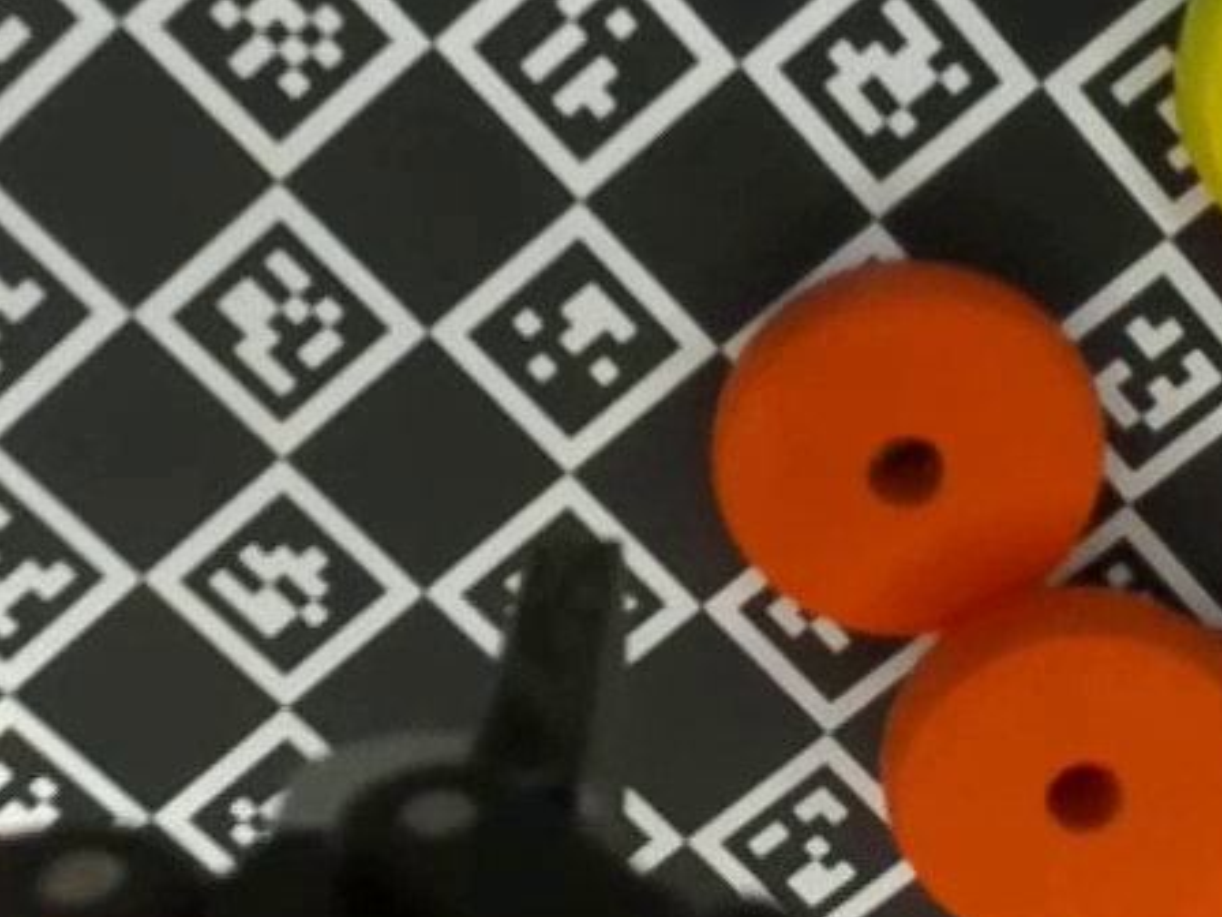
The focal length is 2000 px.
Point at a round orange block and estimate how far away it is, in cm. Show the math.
Position in the image: (909, 397)
Endpoints: (729, 534), (1078, 359)
Apparent size = sqrt((1078 - 729)^2 + (534 - 359)^2) = 390 px
Real size: about 3.7 cm
Distance = focal length * real size / apparent size = 2000 * 3.7 / 390 = 19.0 cm
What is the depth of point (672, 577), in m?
0.203
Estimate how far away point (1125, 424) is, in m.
0.199
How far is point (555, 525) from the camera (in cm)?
20.1
